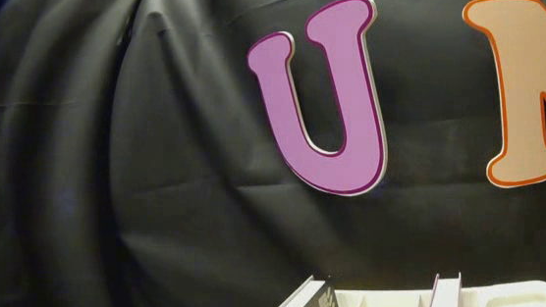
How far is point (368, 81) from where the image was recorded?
337 mm

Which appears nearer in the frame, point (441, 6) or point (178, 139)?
point (441, 6)

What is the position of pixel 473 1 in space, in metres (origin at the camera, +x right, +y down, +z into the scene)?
(0.230, -0.238, 0.305)

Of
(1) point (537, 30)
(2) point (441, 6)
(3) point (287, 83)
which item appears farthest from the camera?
(3) point (287, 83)

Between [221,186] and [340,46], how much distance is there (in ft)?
1.205

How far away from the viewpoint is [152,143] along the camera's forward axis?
60.5cm

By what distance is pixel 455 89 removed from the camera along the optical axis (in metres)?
0.354

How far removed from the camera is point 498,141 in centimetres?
33.2

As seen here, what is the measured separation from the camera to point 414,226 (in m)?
0.428

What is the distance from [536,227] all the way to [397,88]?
0.315 metres

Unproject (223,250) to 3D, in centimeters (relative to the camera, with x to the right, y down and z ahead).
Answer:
(-11.2, 20.9, 60.3)

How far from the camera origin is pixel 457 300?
0.210 m

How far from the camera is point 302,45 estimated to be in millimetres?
470

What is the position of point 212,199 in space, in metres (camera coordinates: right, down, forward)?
(-0.121, 0.095, 0.600)

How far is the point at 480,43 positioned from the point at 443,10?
3.14 inches

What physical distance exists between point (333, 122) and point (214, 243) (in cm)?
36.1

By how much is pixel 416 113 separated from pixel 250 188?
328mm

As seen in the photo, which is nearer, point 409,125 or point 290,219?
point 409,125

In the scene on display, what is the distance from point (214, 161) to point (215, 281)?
10.69 inches

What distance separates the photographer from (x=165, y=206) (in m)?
0.605

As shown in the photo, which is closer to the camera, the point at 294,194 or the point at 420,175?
the point at 420,175

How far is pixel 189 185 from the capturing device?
1.976 feet

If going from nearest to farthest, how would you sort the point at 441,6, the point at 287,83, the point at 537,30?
1. the point at 537,30
2. the point at 441,6
3. the point at 287,83
